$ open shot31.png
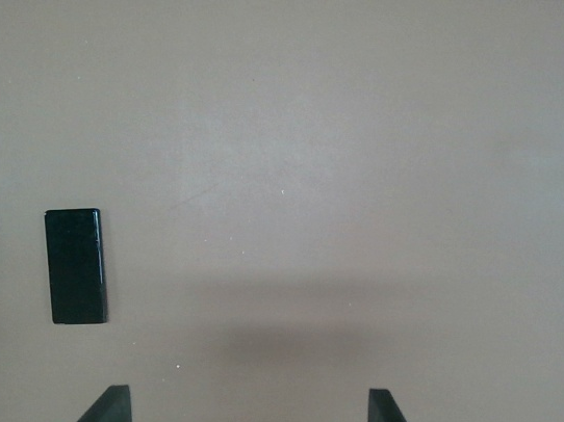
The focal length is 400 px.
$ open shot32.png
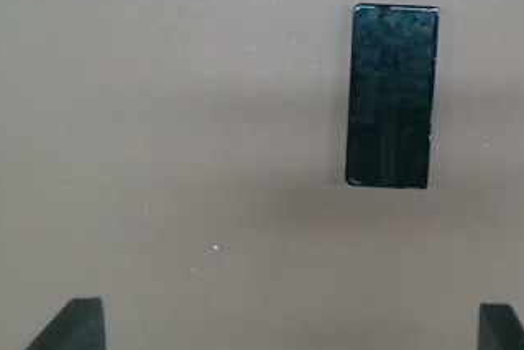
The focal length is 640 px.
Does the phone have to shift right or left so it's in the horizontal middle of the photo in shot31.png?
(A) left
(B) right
(B) right
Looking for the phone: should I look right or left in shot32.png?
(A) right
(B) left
(A) right
